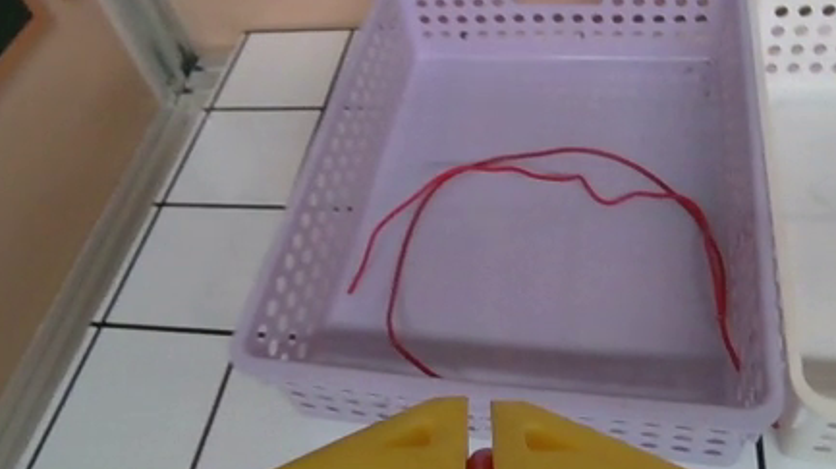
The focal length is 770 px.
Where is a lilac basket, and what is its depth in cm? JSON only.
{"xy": [429, 4], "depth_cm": 58.7}
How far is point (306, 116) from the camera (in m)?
0.598
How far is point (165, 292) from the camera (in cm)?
50.1
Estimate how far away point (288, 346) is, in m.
0.415
